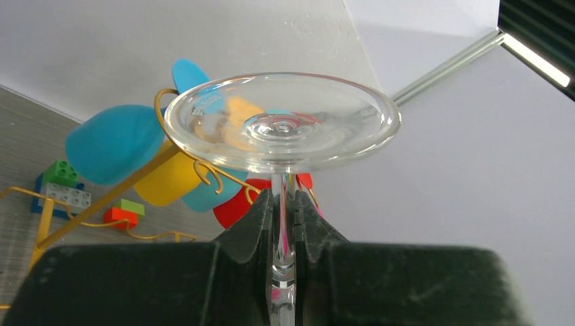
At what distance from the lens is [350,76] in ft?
2.632

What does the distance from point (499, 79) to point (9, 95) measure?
1132 millimetres

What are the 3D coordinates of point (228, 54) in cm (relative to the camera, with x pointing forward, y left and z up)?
(63.1, 12.7, 23.6)

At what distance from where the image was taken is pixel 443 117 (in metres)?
0.853

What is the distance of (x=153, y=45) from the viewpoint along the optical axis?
1.838 feet

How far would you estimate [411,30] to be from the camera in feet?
2.465

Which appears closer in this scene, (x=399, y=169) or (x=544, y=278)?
(x=544, y=278)

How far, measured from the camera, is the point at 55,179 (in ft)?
1.459

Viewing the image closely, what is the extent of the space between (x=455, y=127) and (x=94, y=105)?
91.2 cm

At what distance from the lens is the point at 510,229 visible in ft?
2.225

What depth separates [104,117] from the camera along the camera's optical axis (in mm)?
320

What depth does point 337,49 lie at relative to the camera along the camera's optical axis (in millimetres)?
717

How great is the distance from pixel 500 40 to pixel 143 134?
39.51 inches

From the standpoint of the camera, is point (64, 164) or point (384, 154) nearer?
point (64, 164)

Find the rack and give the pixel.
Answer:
(197, 164)

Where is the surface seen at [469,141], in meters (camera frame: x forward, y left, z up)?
(0.794, -0.497, 0.061)

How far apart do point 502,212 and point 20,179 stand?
96.8 centimetres

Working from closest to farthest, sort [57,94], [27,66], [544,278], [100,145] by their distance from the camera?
[100,145] → [27,66] → [57,94] → [544,278]
